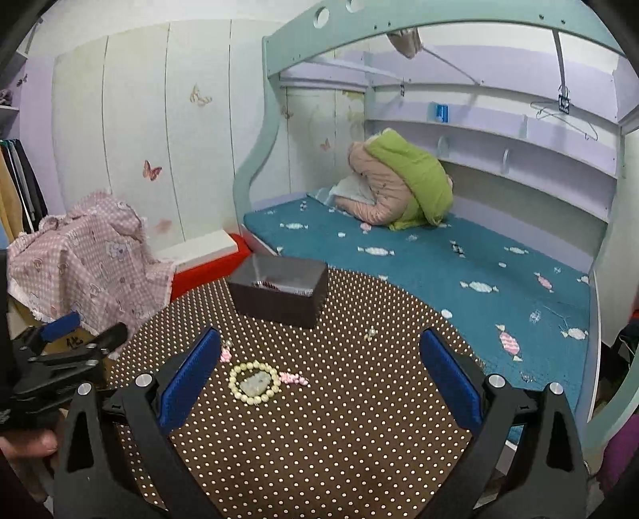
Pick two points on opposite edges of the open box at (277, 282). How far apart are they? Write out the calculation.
Actual size: about 11.5 cm
Opposite edges: (272, 322), (281, 255)
Size in the image = sqrt((281 - 272)^2 + (322 - 255)^2) = 68 px
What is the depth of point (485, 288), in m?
0.84
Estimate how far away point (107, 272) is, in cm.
72.1
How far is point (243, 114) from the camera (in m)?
1.29
